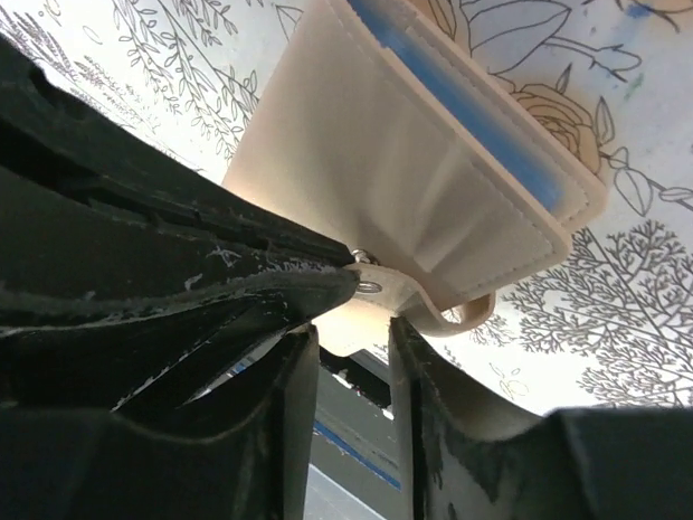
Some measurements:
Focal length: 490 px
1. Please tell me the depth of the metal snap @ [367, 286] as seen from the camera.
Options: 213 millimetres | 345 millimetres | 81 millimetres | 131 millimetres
131 millimetres
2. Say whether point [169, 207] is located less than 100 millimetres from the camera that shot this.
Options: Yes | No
Yes
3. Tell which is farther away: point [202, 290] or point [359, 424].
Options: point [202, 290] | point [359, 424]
point [359, 424]
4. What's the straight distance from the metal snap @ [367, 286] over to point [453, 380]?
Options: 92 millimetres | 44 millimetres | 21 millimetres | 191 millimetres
44 millimetres
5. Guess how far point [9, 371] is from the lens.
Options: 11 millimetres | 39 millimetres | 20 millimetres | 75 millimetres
75 millimetres
